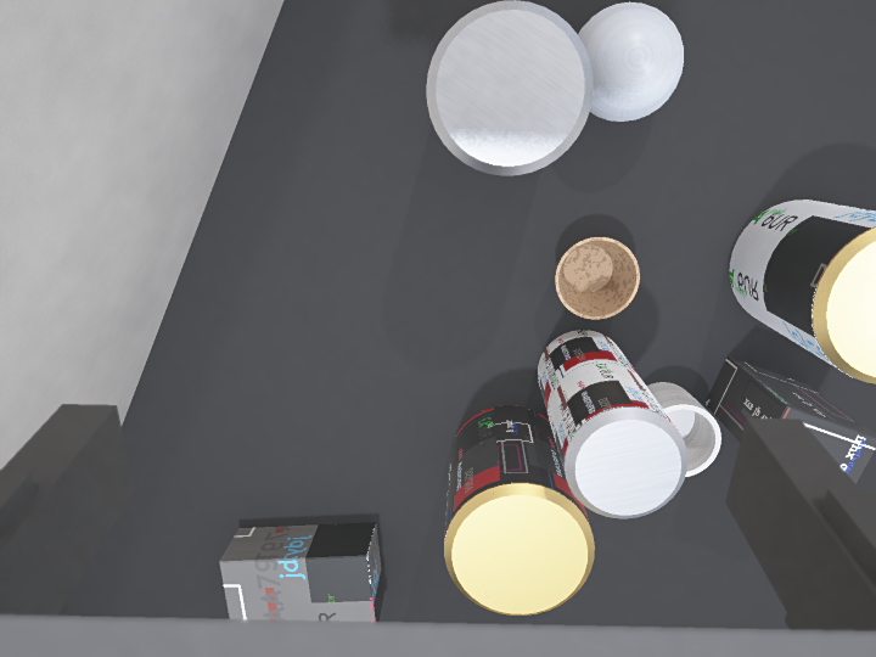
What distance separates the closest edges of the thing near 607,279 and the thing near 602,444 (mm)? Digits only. 14
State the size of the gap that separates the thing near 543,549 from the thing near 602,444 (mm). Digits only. 10
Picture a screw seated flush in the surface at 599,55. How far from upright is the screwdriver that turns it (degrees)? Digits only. 38
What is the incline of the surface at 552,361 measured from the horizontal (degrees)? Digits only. 90
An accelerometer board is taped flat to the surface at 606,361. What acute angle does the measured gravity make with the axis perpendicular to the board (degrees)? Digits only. 90
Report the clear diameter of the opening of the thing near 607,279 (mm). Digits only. 42
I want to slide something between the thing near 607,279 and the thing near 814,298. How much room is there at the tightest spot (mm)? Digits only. 58
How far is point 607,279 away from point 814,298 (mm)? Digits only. 125
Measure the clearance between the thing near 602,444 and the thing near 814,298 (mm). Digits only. 73
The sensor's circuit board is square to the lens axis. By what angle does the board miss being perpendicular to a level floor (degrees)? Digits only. 75
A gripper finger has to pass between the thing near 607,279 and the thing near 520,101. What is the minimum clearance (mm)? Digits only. 51
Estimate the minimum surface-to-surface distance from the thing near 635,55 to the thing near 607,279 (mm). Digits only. 60
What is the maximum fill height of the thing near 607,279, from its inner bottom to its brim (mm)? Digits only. 30
